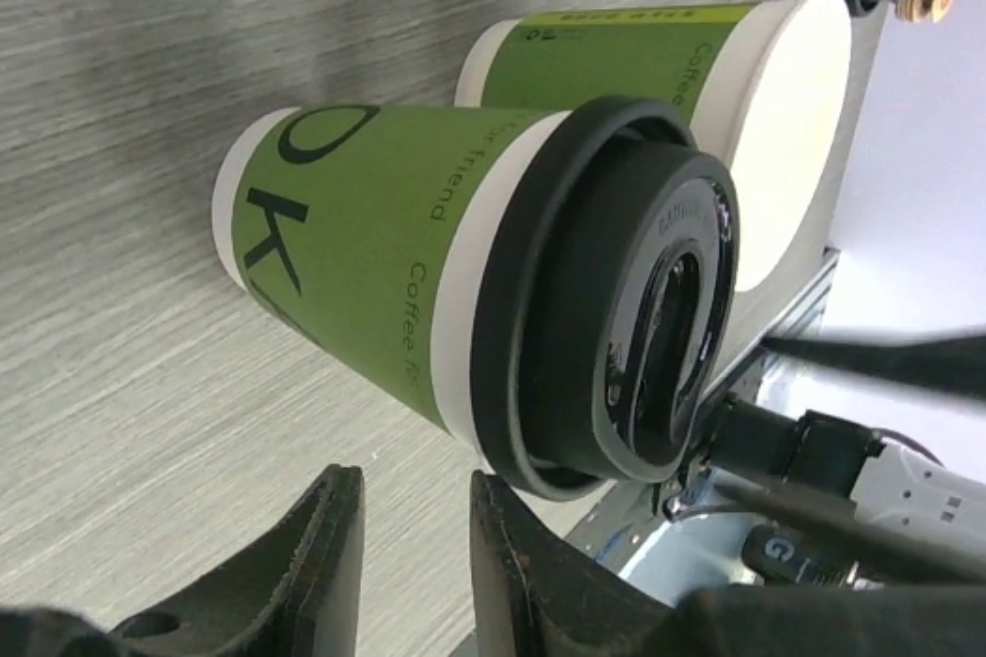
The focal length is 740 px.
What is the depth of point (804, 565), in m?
0.895
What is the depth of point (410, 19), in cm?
23.7
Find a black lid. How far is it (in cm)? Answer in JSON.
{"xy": [588, 248], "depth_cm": 13.1}
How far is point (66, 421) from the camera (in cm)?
19.8
